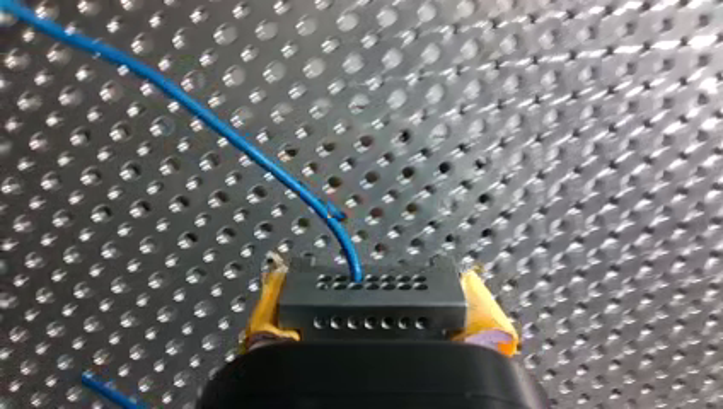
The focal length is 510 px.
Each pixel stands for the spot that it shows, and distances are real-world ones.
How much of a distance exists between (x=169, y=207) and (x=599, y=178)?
0.229 m

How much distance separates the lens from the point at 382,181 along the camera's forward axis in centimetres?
27.1

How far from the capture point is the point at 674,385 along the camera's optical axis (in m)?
0.314

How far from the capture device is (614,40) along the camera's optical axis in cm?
26.3

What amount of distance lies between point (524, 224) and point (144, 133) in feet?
0.674

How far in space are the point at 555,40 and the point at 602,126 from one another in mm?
53

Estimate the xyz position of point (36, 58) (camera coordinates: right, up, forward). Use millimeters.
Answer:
(-156, 77, 246)

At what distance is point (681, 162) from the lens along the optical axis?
0.922ft

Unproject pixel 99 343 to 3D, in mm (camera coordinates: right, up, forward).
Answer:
(-144, -68, 281)

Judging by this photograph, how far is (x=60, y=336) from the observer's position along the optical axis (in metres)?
0.279

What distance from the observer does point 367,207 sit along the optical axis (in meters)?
0.274

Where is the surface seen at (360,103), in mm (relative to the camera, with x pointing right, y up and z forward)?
(-2, 59, 262)

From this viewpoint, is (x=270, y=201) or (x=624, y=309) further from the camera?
(x=624, y=309)

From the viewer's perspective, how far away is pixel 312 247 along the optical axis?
0.277 meters

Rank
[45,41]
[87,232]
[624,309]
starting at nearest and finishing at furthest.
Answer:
[45,41] → [87,232] → [624,309]

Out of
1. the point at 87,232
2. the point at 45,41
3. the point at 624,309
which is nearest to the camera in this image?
the point at 45,41

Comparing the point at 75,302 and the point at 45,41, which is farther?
the point at 75,302

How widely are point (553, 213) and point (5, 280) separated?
11.57 inches

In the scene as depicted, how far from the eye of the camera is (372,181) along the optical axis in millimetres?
275

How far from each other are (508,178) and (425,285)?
17.7 cm

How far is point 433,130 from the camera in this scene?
0.270m

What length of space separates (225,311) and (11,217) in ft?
0.386
